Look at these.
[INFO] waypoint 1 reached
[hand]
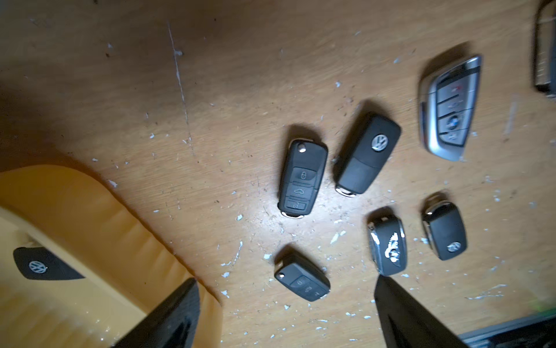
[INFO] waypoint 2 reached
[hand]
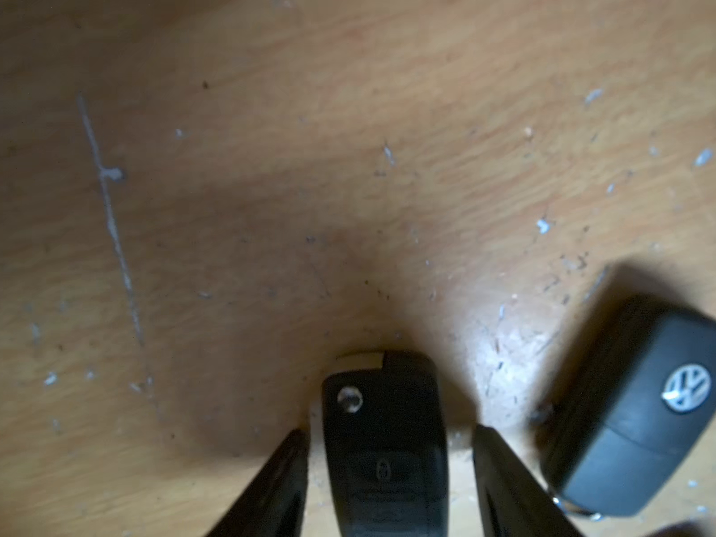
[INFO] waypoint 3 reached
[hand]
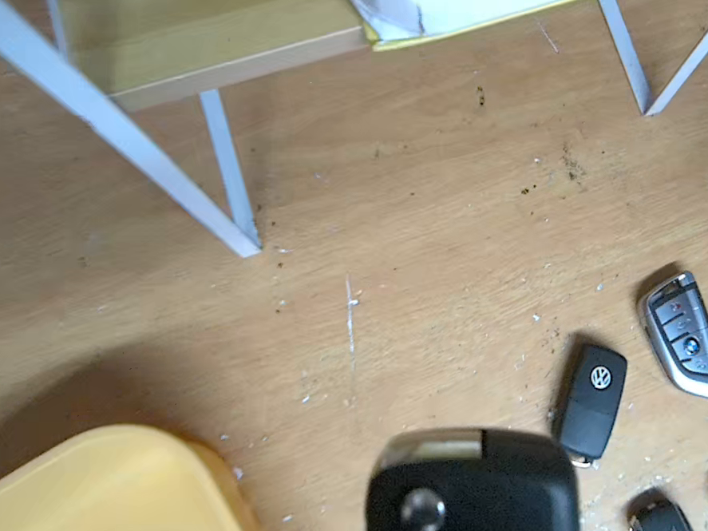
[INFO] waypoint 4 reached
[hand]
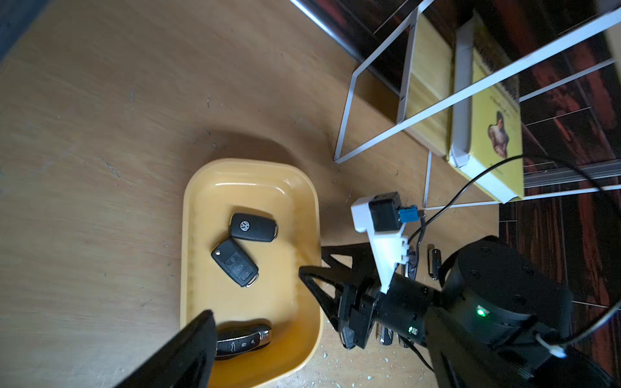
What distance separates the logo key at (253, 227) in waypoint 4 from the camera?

From where the picture was taken, the logo key at (253, 227) in waypoint 4 is about 31.0 centimetres away.

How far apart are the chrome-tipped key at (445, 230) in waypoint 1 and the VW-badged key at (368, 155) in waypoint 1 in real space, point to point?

The straight-line distance between the chrome-tipped key at (445, 230) in waypoint 1 and the VW-badged key at (368, 155) in waypoint 1 is 12.5 centimetres.

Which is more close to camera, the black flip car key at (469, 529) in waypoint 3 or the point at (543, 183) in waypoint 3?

Measured from the camera, the closer of the black flip car key at (469, 529) in waypoint 3 and the point at (543, 183) in waypoint 3 is the black flip car key at (469, 529) in waypoint 3.

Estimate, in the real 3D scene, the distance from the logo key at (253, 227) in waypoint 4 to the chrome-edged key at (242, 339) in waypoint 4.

The logo key at (253, 227) in waypoint 4 and the chrome-edged key at (242, 339) in waypoint 4 are 13.6 centimetres apart.

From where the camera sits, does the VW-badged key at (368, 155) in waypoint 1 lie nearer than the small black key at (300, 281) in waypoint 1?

yes

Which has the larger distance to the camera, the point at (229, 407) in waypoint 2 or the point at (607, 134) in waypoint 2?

Between the point at (229, 407) in waypoint 2 and the point at (607, 134) in waypoint 2, the greater distance from the camera belongs to the point at (229, 407) in waypoint 2.

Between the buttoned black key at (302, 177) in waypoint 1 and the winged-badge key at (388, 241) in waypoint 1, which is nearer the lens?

Between the winged-badge key at (388, 241) in waypoint 1 and the buttoned black key at (302, 177) in waypoint 1, the one more in the foreground is the buttoned black key.

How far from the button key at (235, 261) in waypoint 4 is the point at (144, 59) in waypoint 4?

The point at (144, 59) in waypoint 4 and the button key at (235, 261) in waypoint 4 are 27.9 centimetres apart.

